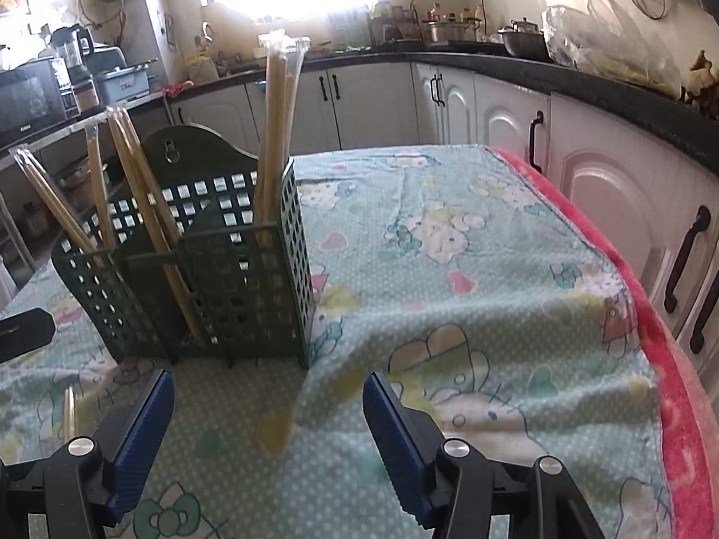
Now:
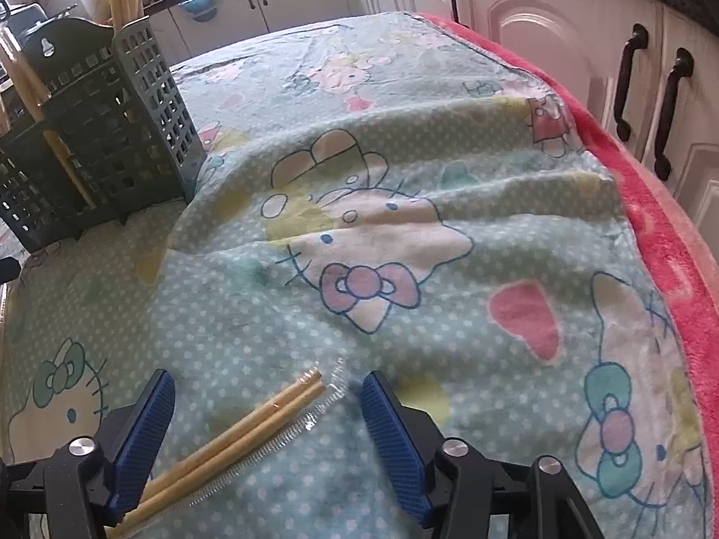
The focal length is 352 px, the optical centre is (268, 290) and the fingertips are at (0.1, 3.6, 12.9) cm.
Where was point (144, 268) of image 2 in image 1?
[264, 433]
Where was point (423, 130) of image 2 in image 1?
[521, 332]
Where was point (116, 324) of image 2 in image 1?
[237, 486]
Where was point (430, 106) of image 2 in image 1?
[527, 303]
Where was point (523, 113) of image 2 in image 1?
[600, 315]
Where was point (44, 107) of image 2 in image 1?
[178, 240]
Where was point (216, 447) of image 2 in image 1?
out of view
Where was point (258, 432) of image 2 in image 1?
out of view
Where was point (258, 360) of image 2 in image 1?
out of view
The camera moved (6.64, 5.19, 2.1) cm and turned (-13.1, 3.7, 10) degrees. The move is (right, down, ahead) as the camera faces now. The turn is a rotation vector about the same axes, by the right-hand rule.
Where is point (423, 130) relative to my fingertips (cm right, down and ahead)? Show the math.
In image 1: (521, 332)
Lens distortion: too large to triangulate
Depth ~ 18.7 cm
Right of the camera ~ 9.6 cm
Down from the camera ~ -10.0 cm
Offset = (right, down, depth) - fingertips = (9.6, -10.0, 18.7) - (0.1, 3.6, 12.9) = (9.5, -13.6, 5.8) cm
Would closing now pinch that exact spot? no
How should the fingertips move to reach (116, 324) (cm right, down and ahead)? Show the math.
In image 1: (237, 486)
Lens distortion: too large to triangulate
Depth ~ 17.3 cm
Right of the camera ~ -8.1 cm
Down from the camera ~ 1.8 cm
Offset = (right, down, depth) - fingertips = (-8.1, 1.8, 17.3) - (0.1, 3.6, 12.9) = (-8.2, -1.8, 4.4) cm
Would closing now pinch that exact spot? no
